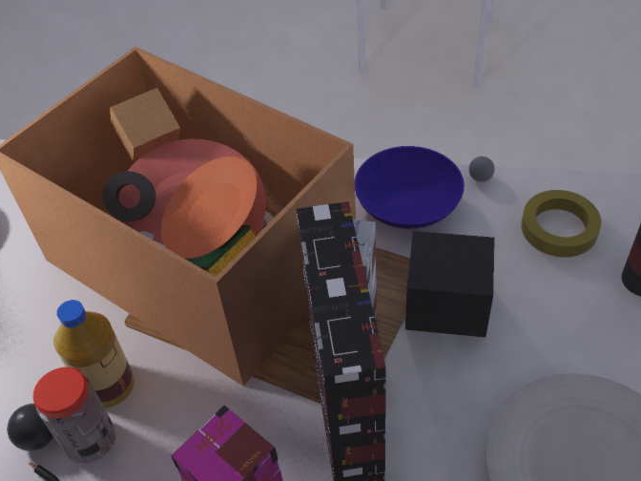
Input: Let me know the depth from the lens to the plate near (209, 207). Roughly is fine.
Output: The distance between the lens and the plate near (209, 207) is 40 in.
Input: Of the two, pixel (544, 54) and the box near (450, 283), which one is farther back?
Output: Checking pixel (544, 54) against the box near (450, 283), the farther from the camera turns out to be pixel (544, 54).
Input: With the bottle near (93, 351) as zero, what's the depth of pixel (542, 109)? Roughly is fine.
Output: From the camera, pixel (542, 109) is more distant than the bottle near (93, 351) by 61 in.
